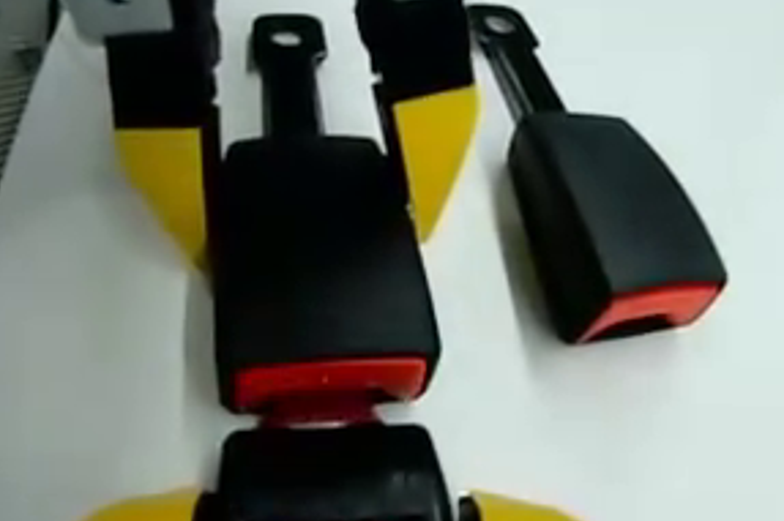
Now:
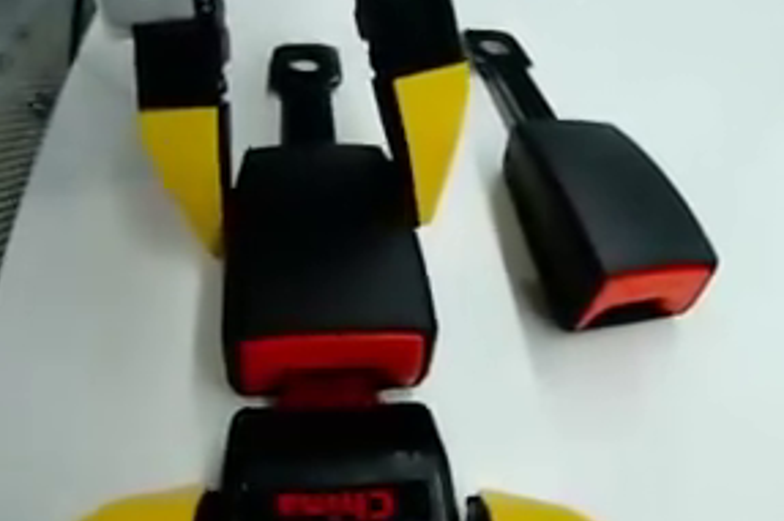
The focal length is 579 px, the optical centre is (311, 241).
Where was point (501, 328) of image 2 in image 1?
[500, 333]
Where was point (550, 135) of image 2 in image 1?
[558, 131]
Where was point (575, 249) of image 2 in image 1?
[580, 262]
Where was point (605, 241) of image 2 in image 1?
[612, 256]
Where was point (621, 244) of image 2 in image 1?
[628, 260]
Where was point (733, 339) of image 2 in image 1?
[733, 350]
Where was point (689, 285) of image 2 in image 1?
[696, 301]
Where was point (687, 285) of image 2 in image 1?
[694, 301]
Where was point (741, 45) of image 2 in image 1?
[751, 30]
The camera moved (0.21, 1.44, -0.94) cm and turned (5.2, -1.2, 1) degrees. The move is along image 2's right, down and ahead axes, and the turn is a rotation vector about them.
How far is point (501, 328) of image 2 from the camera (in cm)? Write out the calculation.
In image 1: (500, 333)
Lens distortion: too large to triangulate
Depth ≈ 15.9 cm
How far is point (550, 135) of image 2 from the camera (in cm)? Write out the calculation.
In image 1: (558, 131)
Lens distortion: too large to triangulate
Depth ≈ 17.4 cm
